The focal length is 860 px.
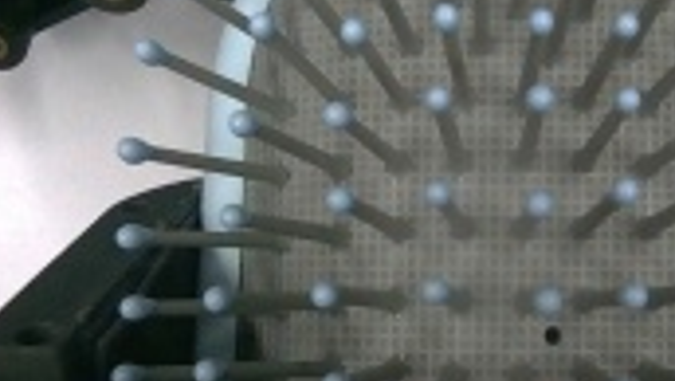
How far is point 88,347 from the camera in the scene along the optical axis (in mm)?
72

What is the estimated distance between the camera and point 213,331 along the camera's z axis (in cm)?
8.3

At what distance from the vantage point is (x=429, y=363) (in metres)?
0.078

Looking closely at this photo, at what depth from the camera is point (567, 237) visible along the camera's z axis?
7.8cm

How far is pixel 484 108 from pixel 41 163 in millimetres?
93

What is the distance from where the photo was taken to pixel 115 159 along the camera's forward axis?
0.147 m

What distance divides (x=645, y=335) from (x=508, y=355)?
0.51 inches

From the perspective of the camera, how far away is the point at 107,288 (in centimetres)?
7.6

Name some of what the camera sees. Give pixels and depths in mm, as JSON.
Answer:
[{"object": "brush", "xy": [535, 327], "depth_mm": 77}]

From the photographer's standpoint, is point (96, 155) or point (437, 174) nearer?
point (437, 174)

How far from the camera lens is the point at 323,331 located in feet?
0.266

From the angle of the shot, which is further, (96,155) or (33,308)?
(96,155)

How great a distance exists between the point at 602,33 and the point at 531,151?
14 mm

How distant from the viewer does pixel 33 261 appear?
5.85 inches

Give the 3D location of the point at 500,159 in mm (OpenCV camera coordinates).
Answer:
(15, -3, 79)

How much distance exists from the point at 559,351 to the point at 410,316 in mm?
14

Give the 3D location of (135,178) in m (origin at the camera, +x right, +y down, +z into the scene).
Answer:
(-0.032, -0.002, 0.146)
